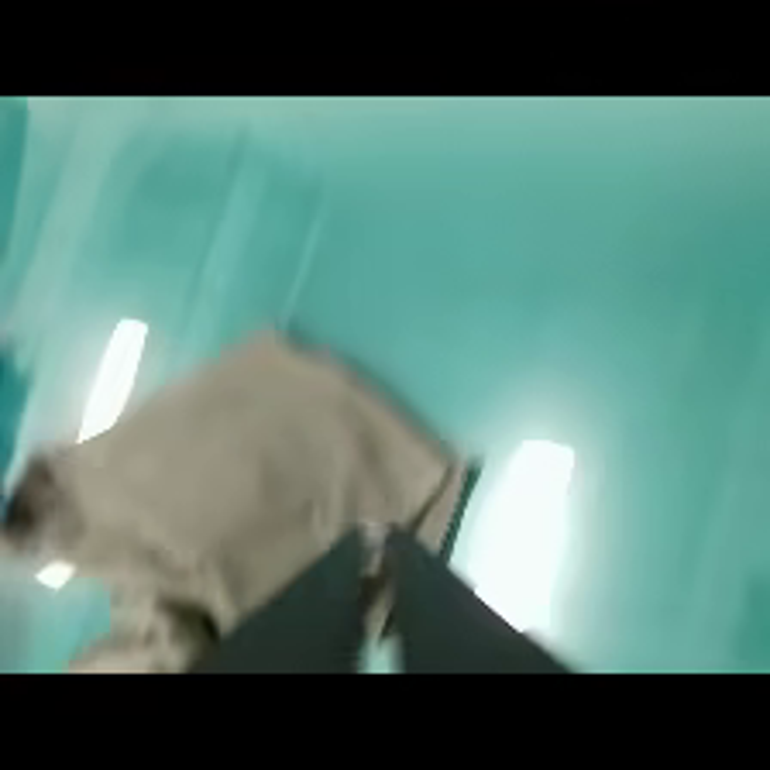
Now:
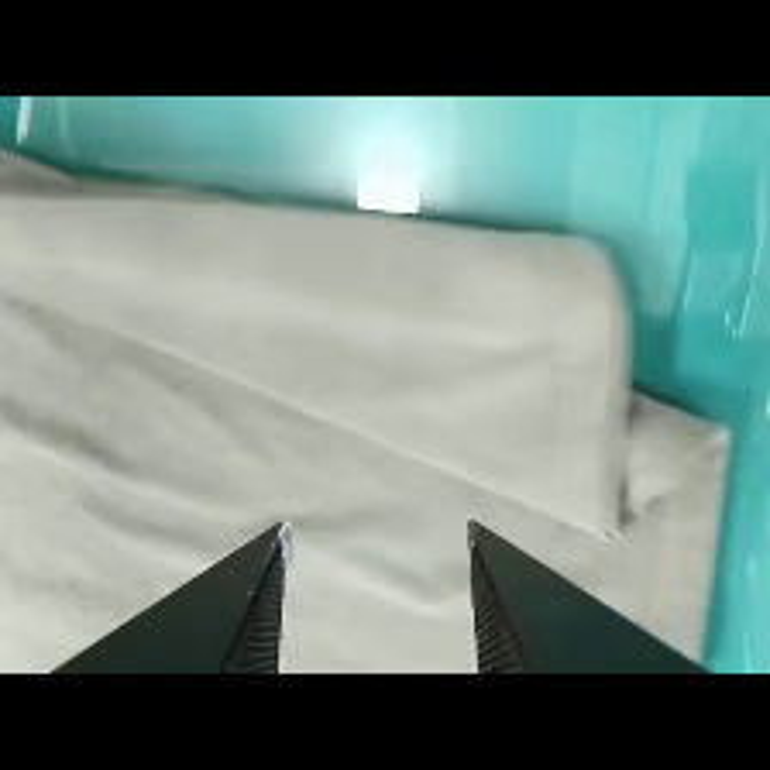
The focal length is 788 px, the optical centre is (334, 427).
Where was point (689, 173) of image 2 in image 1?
out of view
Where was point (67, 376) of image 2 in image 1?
[376, 336]
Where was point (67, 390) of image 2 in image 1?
[373, 345]
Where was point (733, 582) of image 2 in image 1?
out of view
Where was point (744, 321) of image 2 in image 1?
out of view
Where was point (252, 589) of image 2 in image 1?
on the gripper
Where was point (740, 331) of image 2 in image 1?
out of view
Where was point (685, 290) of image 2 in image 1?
out of view
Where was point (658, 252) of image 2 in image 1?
out of view
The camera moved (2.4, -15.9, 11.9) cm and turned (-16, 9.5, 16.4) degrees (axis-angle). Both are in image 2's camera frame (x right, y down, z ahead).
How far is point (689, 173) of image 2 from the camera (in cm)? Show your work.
Match in image 1: out of view, so can't triangulate
Depth by eye: about 22.7 cm
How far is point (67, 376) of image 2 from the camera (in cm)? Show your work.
Match in image 1: (376, 336)
Lens distortion: small
Corrected for the turn = (376, 336) rotated by (16, -9.5, -16.4) degrees = (181, 111)
Disparity in y = 111 - 376 = -265 px
Pixels from centre = 111 - 427 = -316 px
Depth = (focal length * move down - pixels from centre * move ahead) / disparity = (788 * (-15.9) - (-316) * 11.9) / (-265) = (-12529.2 - (-3760.4)) / (-265) = -8768.8 / (-265) = 33.1 cm
